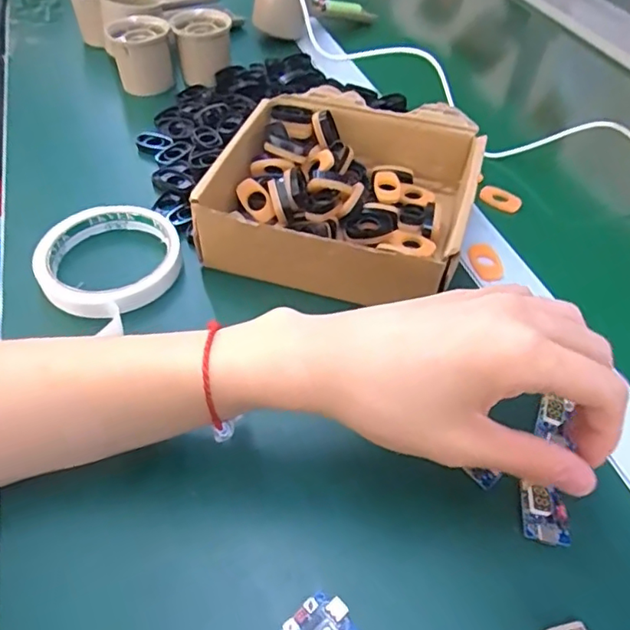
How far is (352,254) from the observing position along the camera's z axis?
12.96 inches

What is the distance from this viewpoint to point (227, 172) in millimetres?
379

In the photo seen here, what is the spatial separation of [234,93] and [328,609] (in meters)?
0.43

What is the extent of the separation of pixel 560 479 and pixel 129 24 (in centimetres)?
52.7

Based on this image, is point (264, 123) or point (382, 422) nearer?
point (382, 422)

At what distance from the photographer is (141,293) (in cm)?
35.2

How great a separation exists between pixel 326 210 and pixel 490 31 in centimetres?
196.7

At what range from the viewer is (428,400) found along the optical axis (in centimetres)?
22.2

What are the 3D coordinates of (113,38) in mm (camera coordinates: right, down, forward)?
(-185, -253, 513)

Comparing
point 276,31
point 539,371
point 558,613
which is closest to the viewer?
point 539,371

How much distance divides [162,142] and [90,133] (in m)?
0.11

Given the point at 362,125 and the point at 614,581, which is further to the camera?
the point at 362,125

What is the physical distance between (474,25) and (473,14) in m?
0.04

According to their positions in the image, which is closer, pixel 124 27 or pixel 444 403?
pixel 444 403

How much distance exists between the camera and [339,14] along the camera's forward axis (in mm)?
641

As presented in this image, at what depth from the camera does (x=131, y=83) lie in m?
0.53

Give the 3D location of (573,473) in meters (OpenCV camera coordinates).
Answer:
(0.108, 0.066, 0.234)

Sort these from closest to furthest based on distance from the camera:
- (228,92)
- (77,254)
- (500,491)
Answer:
(500,491), (77,254), (228,92)

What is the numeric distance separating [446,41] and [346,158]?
1921 millimetres

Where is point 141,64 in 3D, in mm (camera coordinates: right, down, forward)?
(-161, -232, 520)

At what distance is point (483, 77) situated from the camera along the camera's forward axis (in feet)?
7.12

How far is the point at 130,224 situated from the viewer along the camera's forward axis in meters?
0.41

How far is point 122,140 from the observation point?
530mm
